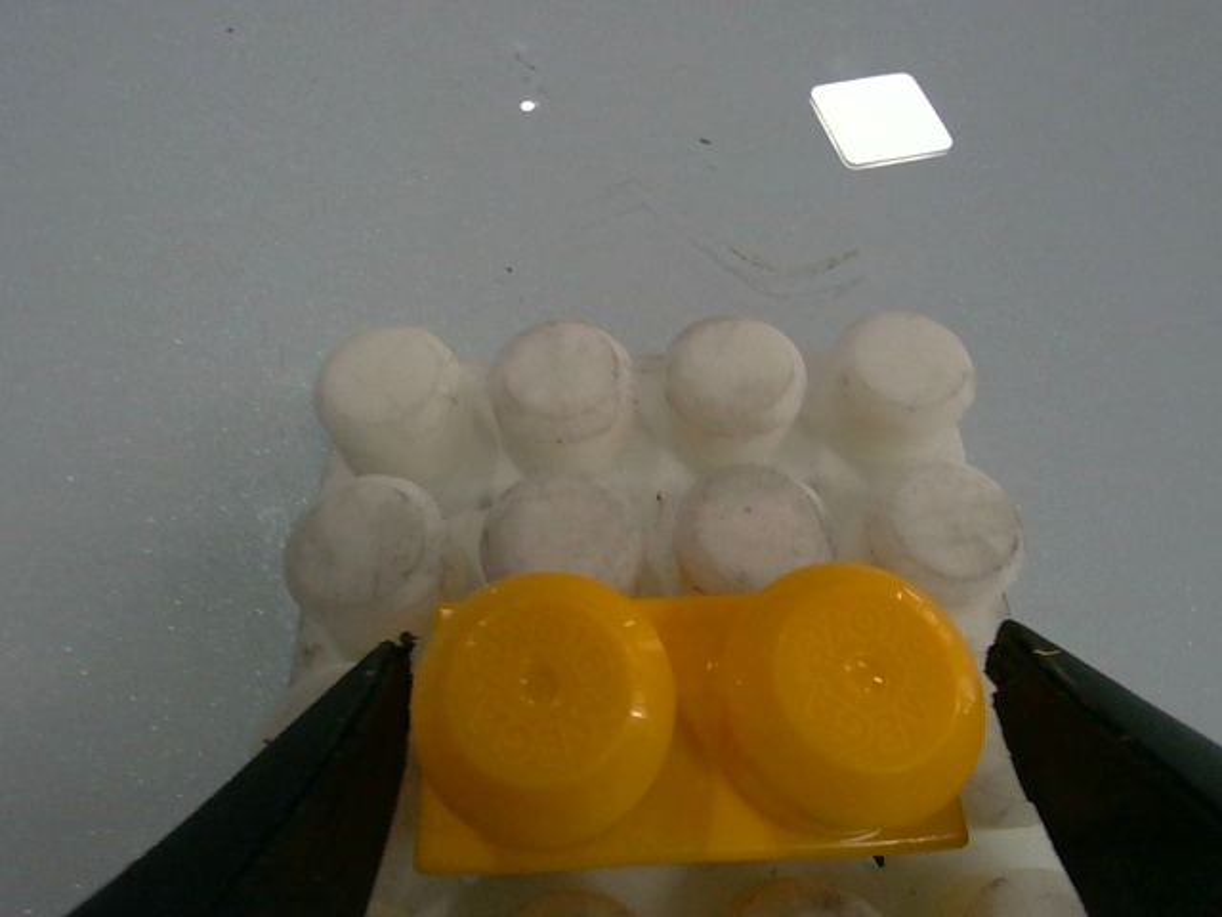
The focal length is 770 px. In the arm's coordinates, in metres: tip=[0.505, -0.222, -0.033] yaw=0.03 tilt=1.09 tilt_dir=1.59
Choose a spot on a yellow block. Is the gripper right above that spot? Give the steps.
Yellow block: pixel (692, 717)
Where the gripper would land: (677, 630)
Error right in the image ~ 0.000 m
Error up in the image ~ -0.013 m
Image right, in the arm's axes = (cos(yaw), sin(yaw)) = (cos(0.03), sin(0.03)) = (1.000, 0.030)
Image up, in the arm's axes = (-sin(yaw), cos(yaw)) = (-0.030, 1.000)
Move = error right * image right + error up * image up = 0.000 * (1.000, 0.030) + (-0.013) * (-0.030, 1.000) = (0.000, -0.013) m
New position = tip + move = (0.505, -0.222) + (0.000, -0.013) = (0.505, -0.235) m
Length of the move = sqrt(0.000**2 + (-0.013)**2) = 0.013 m
Lined up (within 0.02 m)? 0.013 < 0.02, so yes
